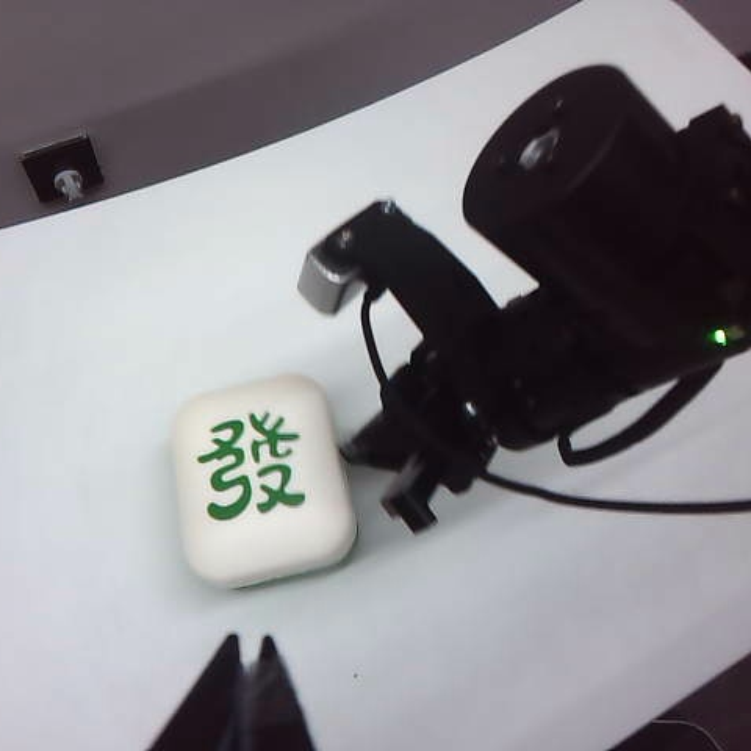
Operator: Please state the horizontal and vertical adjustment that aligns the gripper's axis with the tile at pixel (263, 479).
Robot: Left 2.0 cm, then down 14.7 cm.
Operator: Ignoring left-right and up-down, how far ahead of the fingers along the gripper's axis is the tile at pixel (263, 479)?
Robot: About 23.3 cm.
